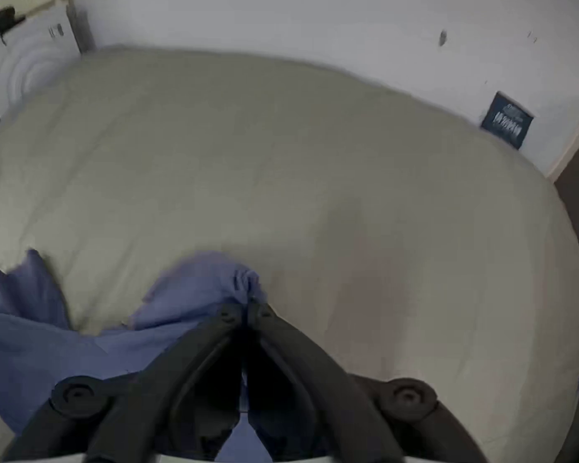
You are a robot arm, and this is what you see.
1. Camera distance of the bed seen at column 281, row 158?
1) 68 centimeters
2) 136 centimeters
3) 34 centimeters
3
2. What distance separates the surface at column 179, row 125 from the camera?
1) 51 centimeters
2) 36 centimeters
2
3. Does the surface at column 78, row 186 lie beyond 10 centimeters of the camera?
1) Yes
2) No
1
